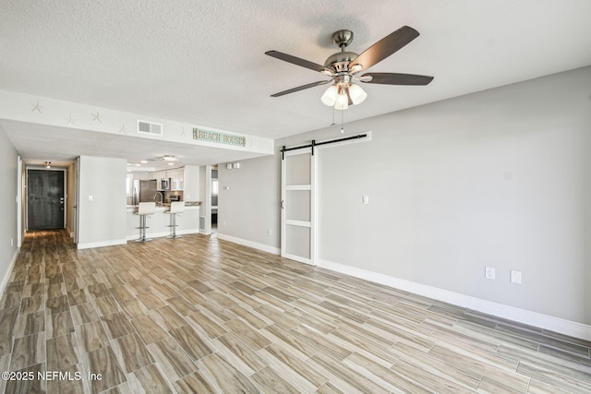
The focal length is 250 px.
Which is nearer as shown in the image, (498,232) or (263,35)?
(263,35)

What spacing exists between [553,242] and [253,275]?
12.5ft

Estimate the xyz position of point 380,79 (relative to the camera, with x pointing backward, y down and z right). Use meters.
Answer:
(-1.92, -0.90, 0.65)

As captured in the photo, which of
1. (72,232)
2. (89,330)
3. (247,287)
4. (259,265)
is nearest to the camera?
(89,330)

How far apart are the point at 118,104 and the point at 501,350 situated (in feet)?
16.4

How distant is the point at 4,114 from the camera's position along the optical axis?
9.23 feet

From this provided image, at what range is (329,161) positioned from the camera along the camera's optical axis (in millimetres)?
4551

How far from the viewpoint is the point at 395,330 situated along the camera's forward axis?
2549 mm

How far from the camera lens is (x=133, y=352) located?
216cm

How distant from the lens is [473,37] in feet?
6.33

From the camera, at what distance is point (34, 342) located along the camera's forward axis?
2266 millimetres

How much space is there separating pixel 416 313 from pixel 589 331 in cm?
148

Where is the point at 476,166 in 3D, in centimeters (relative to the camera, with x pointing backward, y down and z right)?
(-300, -36, 215)

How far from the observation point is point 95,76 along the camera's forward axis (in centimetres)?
250

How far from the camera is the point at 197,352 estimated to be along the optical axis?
2.16 metres

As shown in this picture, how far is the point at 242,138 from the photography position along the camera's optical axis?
200 inches

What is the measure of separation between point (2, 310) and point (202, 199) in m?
5.73

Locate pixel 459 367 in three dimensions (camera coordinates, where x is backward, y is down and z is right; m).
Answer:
(-2.03, 1.38, 1.32)

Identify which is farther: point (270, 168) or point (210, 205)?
point (210, 205)

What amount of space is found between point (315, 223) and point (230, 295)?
202 cm

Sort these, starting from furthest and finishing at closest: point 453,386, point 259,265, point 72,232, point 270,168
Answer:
point 72,232, point 270,168, point 259,265, point 453,386

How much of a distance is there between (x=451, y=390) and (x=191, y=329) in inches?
89.3
